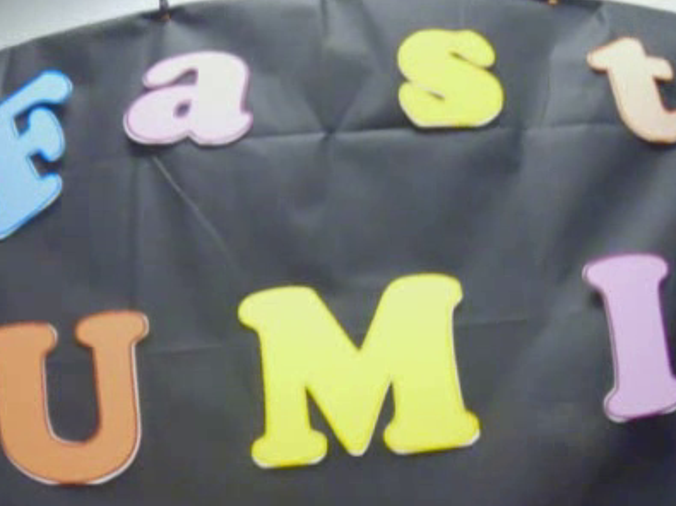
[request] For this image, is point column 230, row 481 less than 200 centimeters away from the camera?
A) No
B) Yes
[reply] B
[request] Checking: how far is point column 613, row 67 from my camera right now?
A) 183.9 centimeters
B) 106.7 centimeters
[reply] B
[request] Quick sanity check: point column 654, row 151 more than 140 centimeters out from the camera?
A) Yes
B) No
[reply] B
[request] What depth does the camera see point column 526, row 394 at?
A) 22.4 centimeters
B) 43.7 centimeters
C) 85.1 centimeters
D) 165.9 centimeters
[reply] C
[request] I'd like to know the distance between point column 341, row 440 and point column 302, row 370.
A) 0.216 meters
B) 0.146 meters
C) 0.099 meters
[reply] B
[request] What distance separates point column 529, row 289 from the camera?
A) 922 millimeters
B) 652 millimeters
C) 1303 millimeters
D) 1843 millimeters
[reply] A
